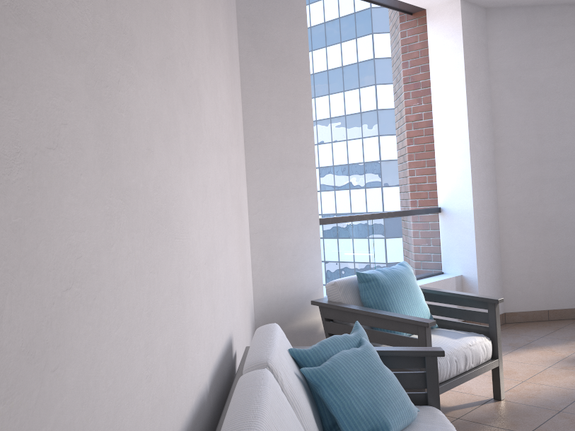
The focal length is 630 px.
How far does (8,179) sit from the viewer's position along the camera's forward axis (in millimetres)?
648

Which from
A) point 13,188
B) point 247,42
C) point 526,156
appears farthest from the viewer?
point 526,156

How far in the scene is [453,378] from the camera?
3.33 m

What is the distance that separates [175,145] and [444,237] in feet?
14.4

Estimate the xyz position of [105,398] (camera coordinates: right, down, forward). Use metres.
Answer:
(-0.26, 0.26, 0.91)

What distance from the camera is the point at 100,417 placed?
0.89 m

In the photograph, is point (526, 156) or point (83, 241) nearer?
point (83, 241)

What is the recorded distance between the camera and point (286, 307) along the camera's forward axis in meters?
3.78

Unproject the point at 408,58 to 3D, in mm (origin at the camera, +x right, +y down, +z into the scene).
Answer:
(1123, -1461, 5738)

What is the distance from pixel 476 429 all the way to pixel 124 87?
2.82 m

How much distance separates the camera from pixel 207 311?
1.90 meters

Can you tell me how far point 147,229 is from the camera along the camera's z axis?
3.98 ft

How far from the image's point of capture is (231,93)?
302 centimetres

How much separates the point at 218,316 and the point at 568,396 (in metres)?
2.52

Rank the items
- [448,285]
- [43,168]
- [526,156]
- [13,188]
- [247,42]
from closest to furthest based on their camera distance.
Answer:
1. [13,188]
2. [43,168]
3. [247,42]
4. [448,285]
5. [526,156]

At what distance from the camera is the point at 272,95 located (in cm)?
375

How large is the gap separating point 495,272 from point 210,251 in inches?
164

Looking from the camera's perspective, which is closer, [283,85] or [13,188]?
[13,188]

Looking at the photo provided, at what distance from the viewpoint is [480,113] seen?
5.50 meters

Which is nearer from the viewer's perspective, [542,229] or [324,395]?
[324,395]

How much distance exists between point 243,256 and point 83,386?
2.33 meters

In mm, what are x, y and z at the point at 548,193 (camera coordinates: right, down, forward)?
(2396, -204, 5658)

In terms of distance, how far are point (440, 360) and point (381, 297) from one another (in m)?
0.50
